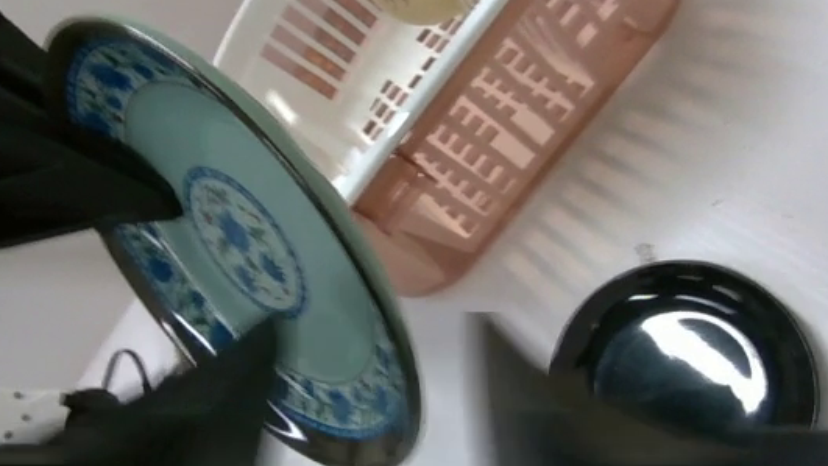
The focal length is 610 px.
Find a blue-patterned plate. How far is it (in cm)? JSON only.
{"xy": [258, 245], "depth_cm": 17.3}
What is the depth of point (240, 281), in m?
0.197
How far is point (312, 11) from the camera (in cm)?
61.2
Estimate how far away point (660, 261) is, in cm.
39.7
